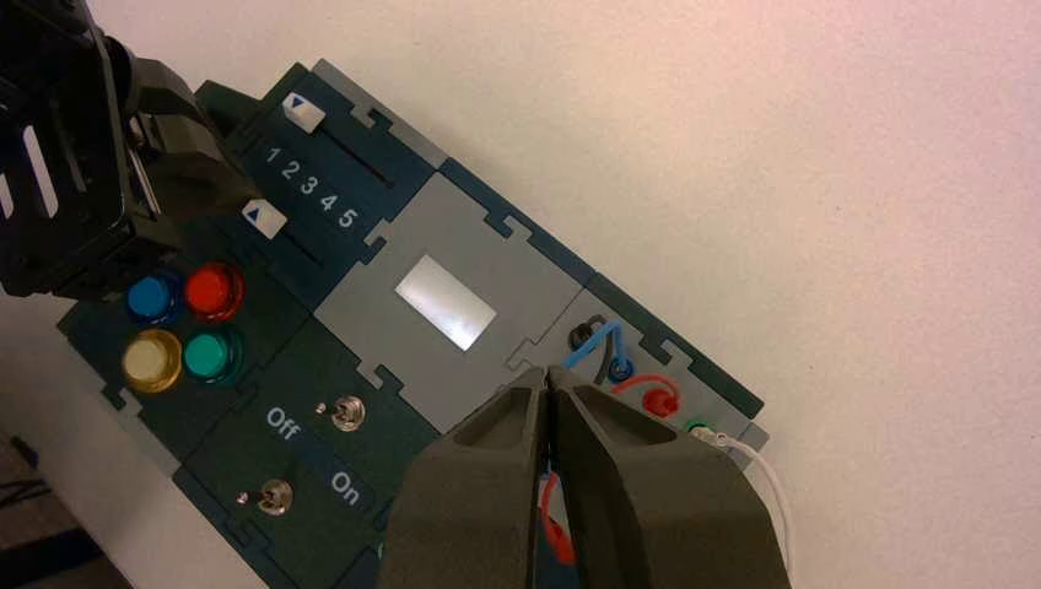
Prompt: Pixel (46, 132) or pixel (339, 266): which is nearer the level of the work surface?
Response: Pixel (339, 266).

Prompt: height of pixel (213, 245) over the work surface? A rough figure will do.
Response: 9 cm.

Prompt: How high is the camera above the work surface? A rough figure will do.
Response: 34 cm.

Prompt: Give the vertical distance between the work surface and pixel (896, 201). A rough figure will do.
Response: 0 cm.

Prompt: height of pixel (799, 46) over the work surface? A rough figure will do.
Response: 0 cm.

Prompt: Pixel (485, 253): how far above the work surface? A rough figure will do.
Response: 9 cm.

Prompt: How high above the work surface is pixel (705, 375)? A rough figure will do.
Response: 9 cm.

